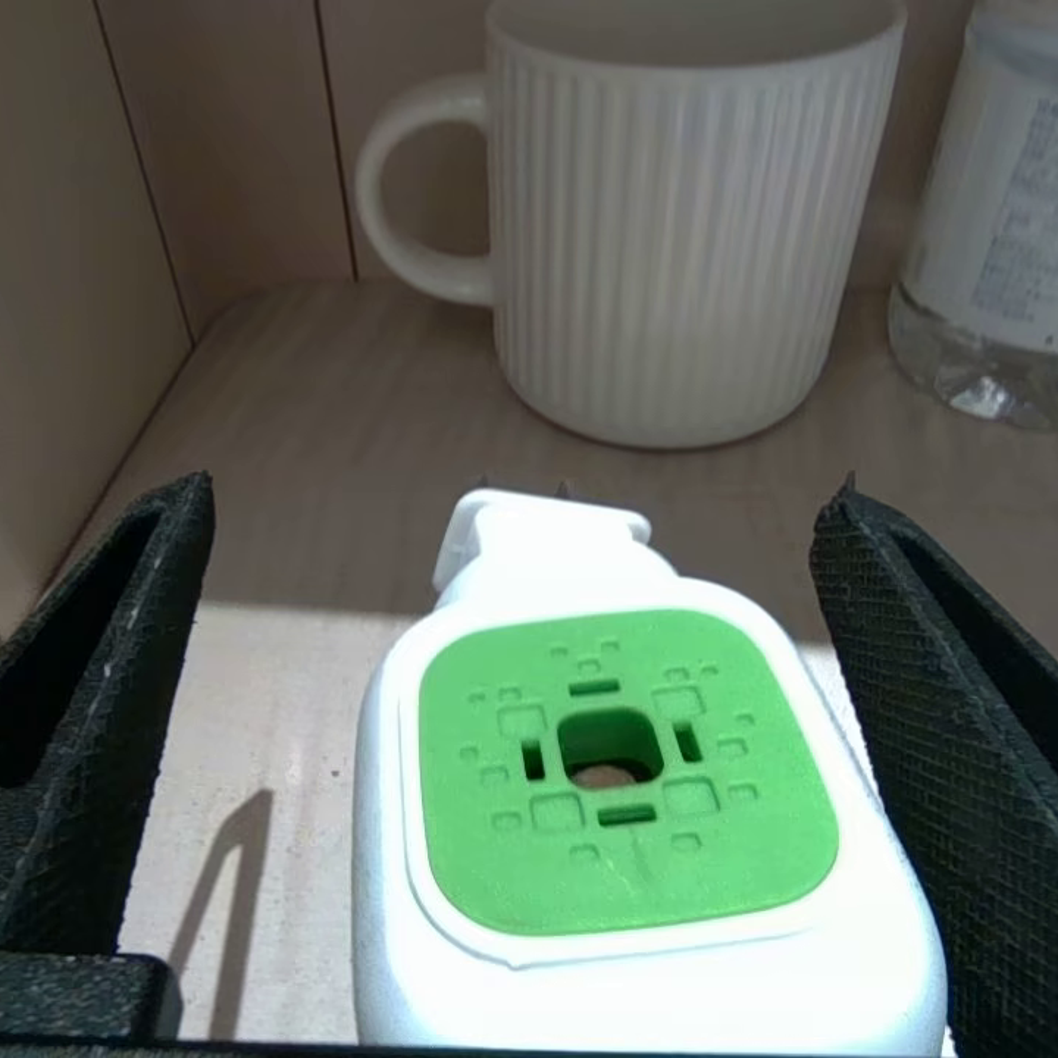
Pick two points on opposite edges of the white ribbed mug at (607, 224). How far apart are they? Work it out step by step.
Actual span ≈ 12.3 cm
Edges: (362, 224), (857, 224)
Apparent span = 857 - 362 = 495 px
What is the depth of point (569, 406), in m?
0.252
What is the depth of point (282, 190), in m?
0.309
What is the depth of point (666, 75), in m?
0.186
